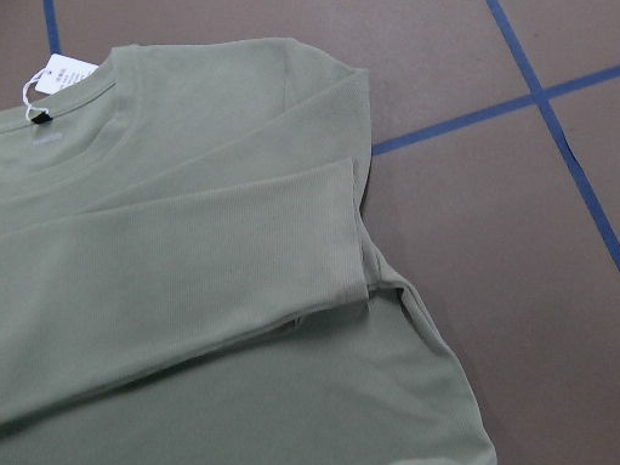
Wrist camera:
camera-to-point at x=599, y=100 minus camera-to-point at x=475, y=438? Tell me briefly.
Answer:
7.4 cm farther.
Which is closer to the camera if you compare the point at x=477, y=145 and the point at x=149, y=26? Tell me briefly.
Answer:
Pretty sure it's the point at x=477, y=145.
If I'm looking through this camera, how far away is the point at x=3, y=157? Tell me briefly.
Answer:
I'd estimate 51.3 cm.
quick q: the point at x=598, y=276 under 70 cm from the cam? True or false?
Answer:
True
